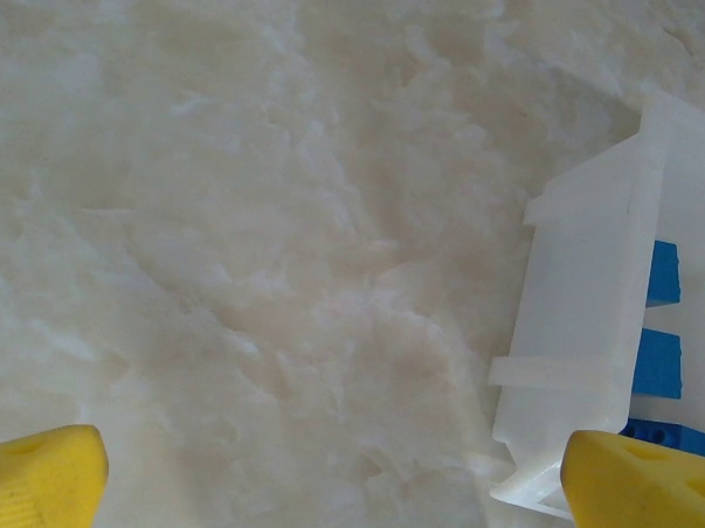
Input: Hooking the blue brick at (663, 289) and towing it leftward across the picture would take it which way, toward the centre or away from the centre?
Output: toward the centre
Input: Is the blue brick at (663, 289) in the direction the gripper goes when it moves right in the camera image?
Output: yes
